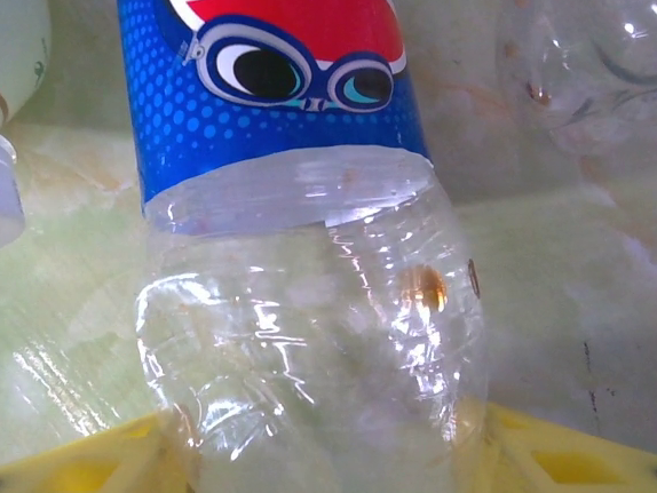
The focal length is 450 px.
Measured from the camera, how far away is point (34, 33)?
0.098 m

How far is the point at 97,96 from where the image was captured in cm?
12.5

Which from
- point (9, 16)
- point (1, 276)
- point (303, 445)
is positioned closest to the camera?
point (303, 445)

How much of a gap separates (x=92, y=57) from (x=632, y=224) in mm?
161

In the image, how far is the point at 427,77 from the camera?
5.15 inches

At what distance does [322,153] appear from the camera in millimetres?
75

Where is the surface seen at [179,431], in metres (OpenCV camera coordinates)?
(-0.025, 0.031, 0.073)

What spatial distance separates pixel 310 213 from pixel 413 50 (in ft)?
0.263

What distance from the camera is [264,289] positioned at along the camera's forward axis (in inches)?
2.97

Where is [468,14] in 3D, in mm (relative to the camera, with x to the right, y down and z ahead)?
(42, -70, 135)

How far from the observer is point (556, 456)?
0.070 m

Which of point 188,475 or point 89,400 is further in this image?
point 89,400

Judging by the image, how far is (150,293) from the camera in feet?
0.256

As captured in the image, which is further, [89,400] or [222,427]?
[89,400]

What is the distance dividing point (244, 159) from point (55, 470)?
2.29 inches

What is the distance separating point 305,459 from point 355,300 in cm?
2.7

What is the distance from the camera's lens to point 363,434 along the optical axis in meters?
0.072

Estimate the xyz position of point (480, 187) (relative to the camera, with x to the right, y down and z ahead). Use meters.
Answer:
(0.042, -0.017, 0.126)

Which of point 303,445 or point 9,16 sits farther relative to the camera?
point 9,16

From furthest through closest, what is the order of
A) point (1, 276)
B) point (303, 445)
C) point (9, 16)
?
point (1, 276)
point (9, 16)
point (303, 445)

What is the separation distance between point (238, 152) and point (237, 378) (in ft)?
0.120

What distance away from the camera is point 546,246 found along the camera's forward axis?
0.124 m

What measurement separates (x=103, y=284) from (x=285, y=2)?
0.085 m
